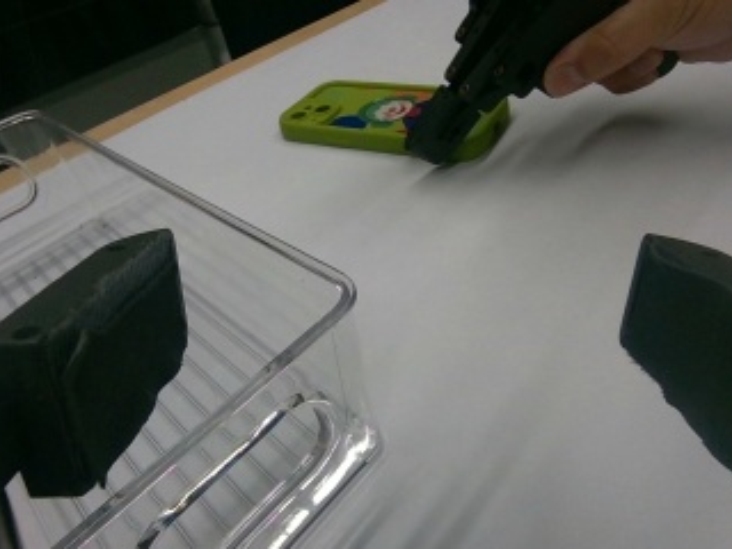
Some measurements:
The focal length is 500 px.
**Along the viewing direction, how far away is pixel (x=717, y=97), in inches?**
~12.2 inches

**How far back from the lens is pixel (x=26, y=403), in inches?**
~2.5 inches

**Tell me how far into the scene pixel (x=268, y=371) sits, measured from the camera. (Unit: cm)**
~11.1 centimetres

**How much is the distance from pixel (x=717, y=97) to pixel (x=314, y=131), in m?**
~0.259 metres

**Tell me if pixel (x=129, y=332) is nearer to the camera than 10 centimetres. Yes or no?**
yes

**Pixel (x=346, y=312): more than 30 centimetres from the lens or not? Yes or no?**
no

